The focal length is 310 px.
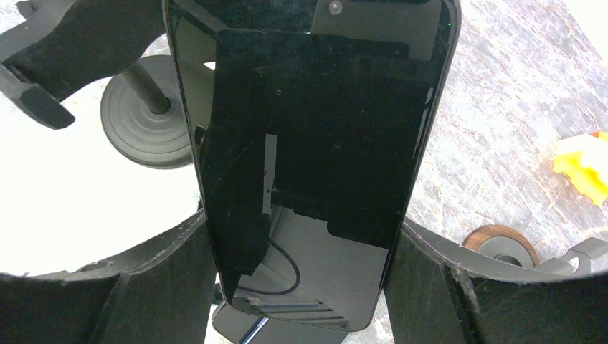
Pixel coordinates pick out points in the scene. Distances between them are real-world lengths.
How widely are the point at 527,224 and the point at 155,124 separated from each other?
15.95 inches

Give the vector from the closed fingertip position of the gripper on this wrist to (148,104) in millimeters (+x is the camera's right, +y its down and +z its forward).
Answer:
(-136, -78, 127)

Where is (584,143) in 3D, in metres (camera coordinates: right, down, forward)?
(0.303, -0.032, 0.330)

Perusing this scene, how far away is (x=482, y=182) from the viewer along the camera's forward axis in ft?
1.113

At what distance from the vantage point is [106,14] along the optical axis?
11.0 cm

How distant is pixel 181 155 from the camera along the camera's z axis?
0.980 feet

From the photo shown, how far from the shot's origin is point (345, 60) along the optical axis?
0.076 metres

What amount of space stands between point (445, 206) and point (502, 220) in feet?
0.225

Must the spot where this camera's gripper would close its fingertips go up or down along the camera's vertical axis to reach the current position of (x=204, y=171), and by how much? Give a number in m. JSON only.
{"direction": "up", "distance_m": 0.017}

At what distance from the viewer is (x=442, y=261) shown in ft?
0.261

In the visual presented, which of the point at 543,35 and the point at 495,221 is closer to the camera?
the point at 495,221

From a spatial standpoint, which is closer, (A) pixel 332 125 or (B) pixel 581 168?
(A) pixel 332 125

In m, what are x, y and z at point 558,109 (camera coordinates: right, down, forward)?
(0.309, -0.077, 0.370)

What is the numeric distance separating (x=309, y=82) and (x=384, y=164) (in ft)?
0.106

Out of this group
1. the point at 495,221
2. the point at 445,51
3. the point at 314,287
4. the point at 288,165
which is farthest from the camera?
the point at 495,221

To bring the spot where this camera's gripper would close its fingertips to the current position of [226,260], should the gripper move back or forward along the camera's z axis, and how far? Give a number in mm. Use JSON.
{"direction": "back", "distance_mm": 25}

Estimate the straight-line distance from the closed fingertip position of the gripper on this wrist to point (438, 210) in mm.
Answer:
230

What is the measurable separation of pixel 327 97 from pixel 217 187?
0.158 feet

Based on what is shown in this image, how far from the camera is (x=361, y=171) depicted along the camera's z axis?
9.3cm

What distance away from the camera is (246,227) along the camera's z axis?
0.370ft

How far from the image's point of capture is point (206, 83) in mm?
84

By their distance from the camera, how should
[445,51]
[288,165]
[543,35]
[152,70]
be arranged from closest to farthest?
[445,51]
[288,165]
[152,70]
[543,35]

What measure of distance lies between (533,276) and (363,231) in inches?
2.05

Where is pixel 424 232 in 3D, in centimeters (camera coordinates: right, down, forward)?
(4.1, 2.0, 10.3)

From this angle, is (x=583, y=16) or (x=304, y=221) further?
(x=583, y=16)

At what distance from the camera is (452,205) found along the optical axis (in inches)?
12.98
